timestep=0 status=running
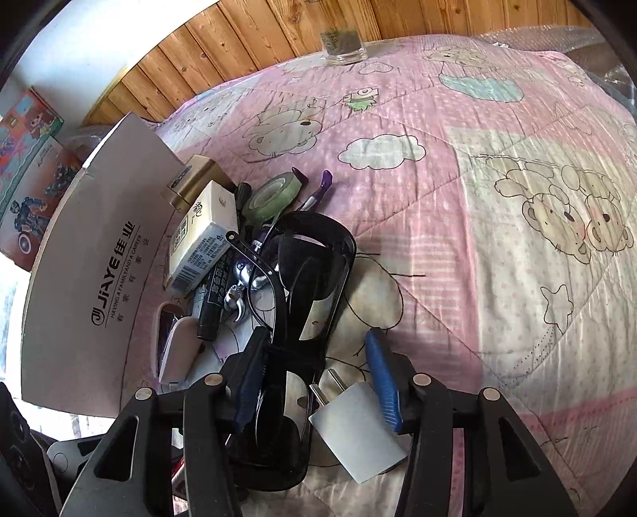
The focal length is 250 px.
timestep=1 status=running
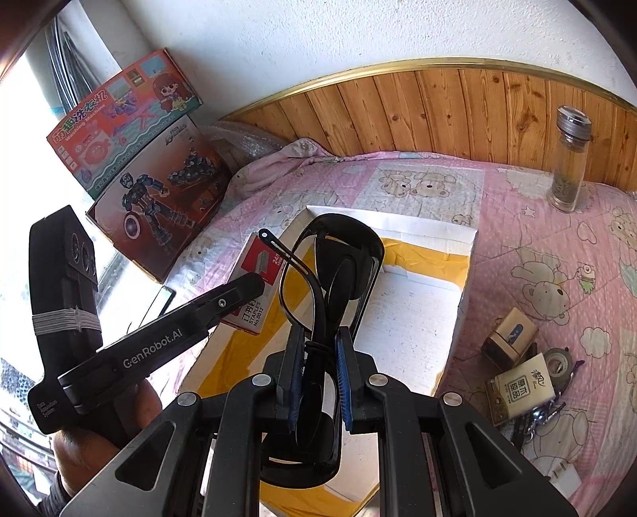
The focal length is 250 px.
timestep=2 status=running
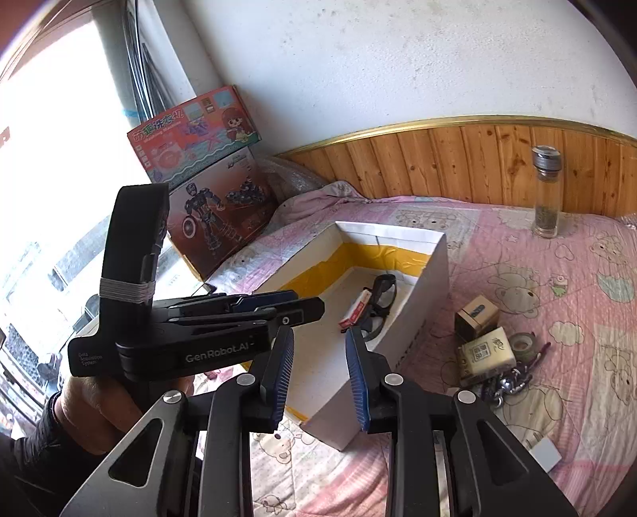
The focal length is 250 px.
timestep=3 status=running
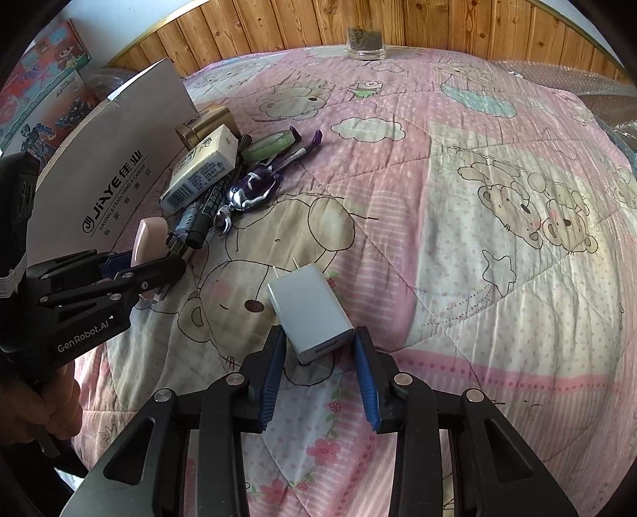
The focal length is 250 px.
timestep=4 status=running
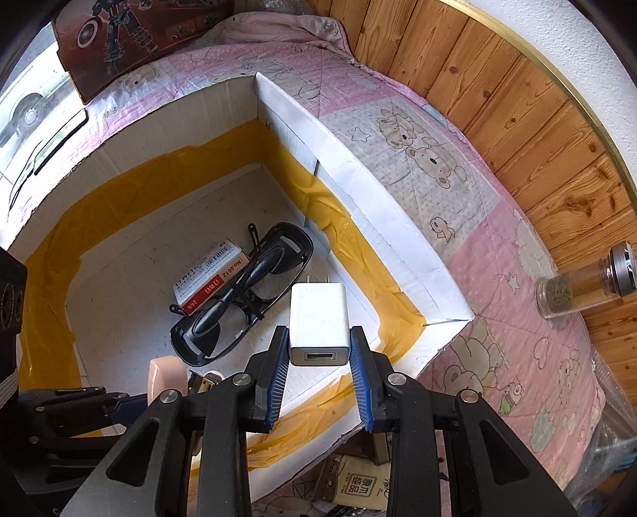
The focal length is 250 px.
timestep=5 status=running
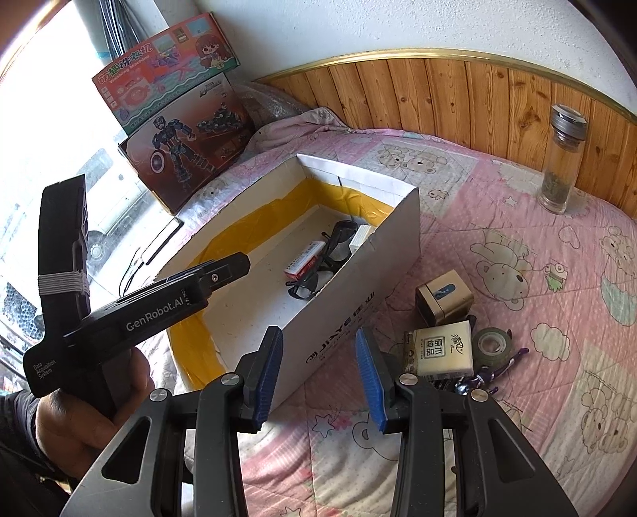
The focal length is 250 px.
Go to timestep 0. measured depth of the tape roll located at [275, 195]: 16.0 cm.
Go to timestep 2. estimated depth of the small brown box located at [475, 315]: 27.1 cm.
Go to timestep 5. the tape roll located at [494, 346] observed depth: 20.6 cm.
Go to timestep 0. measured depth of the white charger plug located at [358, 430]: 8.8 cm.
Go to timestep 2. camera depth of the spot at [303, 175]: 84.8 cm.
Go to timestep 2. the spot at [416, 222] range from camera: 58.2 cm.
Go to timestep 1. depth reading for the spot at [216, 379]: 27.5 cm.
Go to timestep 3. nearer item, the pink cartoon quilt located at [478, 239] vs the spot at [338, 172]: The pink cartoon quilt located at [478, 239].
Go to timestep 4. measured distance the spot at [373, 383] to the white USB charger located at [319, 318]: 4.9 cm.
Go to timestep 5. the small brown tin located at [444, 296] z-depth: 23.2 cm.
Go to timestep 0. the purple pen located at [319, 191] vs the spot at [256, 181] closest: The purple pen located at [319, 191].
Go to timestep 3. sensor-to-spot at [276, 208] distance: 17.3 cm.
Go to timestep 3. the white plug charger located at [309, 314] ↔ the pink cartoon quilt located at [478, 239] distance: 11.8 cm.
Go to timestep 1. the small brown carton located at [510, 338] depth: 18.8 cm.
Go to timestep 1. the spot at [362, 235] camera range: 13.7 cm.
